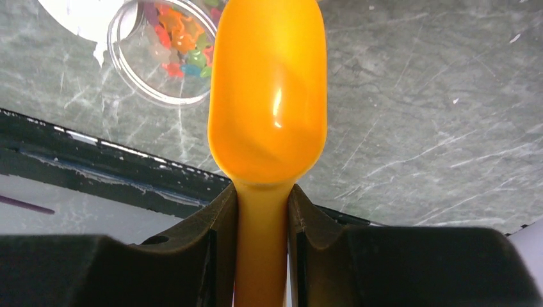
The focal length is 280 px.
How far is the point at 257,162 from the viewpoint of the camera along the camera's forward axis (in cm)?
12.2

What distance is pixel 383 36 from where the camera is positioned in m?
0.24

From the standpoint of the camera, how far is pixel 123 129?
1.070 ft

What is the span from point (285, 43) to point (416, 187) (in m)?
0.32

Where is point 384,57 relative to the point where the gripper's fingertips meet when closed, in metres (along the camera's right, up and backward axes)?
(0.105, 0.106, -0.104)

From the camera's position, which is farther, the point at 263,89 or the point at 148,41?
the point at 148,41

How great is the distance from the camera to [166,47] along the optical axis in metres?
0.25

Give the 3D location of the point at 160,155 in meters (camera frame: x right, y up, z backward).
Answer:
(-0.147, -0.004, -0.350)

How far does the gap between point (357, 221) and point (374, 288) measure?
42.1cm

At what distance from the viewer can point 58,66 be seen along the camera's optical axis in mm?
274

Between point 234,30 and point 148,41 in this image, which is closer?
point 234,30

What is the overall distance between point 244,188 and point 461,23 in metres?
0.24

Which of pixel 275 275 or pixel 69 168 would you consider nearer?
pixel 275 275

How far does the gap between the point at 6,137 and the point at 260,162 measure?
0.39 metres

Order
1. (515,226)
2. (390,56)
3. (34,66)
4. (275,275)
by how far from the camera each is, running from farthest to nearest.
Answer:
(515,226)
(34,66)
(390,56)
(275,275)

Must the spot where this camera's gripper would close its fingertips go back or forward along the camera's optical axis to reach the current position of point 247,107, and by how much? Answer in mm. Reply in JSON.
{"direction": "back", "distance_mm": 27}

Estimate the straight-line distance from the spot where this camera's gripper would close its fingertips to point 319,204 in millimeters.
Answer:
269

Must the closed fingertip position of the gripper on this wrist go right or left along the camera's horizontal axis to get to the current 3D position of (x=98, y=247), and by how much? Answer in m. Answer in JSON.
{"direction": "left", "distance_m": 0.016}

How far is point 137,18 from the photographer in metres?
0.24

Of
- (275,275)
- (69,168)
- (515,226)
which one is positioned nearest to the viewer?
(275,275)

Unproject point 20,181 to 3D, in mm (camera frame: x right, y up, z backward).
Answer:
(-368, -43, -395)

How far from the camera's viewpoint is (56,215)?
0.45m

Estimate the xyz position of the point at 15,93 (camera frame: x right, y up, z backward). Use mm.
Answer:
(-284, 64, -299)

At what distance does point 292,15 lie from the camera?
0.397 ft

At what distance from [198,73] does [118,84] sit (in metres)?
0.09

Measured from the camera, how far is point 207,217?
93 millimetres

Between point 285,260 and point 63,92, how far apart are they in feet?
1.02
